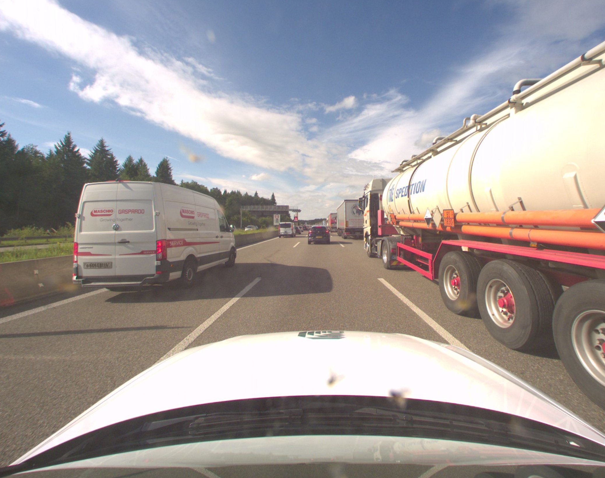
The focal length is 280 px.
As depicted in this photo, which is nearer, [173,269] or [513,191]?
[513,191]

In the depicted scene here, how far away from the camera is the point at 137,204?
5.71 metres

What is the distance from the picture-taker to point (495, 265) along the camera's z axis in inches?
138

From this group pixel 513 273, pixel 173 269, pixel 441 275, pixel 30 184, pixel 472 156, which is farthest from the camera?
pixel 30 184

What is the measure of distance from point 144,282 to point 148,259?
43 centimetres

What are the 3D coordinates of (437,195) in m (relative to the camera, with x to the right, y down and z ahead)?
(2.78, -0.88, 5.57)

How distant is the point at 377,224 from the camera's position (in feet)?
40.4

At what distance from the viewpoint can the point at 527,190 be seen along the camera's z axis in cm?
315

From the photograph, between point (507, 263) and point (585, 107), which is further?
point (507, 263)

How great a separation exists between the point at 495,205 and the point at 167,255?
244 inches

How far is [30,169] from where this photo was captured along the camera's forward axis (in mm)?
60262

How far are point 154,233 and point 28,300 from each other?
3.42 metres

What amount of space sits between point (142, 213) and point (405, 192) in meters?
6.39

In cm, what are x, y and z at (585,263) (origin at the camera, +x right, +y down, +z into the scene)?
(237, 20, 224)

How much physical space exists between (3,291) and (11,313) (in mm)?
1178

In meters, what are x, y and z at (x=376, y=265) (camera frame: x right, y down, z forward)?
(2.66, 0.93, 10.01)

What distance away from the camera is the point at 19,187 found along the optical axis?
59252 millimetres

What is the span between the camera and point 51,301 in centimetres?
628

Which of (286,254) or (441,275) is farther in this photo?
(286,254)

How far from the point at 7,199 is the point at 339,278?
7315cm

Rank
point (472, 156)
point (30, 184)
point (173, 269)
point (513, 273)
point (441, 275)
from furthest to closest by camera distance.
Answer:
1. point (30, 184)
2. point (173, 269)
3. point (441, 275)
4. point (472, 156)
5. point (513, 273)

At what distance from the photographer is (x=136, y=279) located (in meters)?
5.64

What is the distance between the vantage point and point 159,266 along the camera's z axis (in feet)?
19.4
